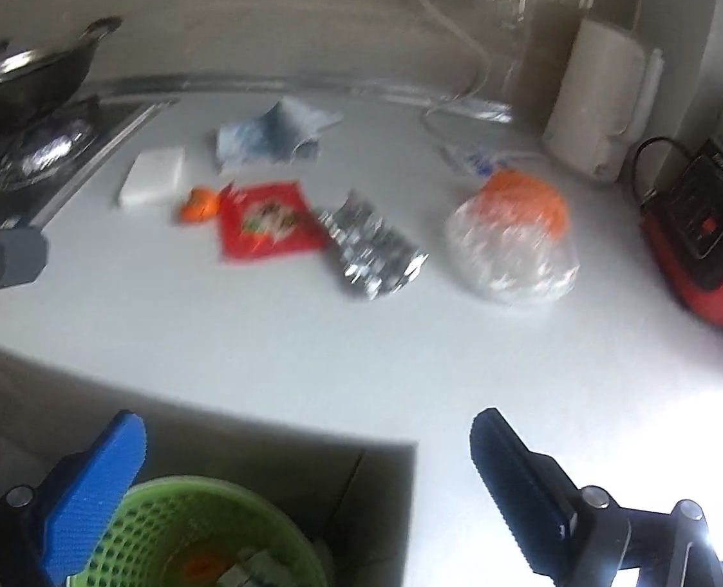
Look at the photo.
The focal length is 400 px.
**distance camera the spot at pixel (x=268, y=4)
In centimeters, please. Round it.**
~52 cm

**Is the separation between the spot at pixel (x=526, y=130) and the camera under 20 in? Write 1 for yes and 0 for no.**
0

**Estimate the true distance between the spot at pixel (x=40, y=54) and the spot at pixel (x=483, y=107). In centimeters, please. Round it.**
~70 cm

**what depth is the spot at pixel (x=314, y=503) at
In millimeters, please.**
~455 mm

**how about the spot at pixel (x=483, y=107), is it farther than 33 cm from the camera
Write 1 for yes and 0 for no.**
1

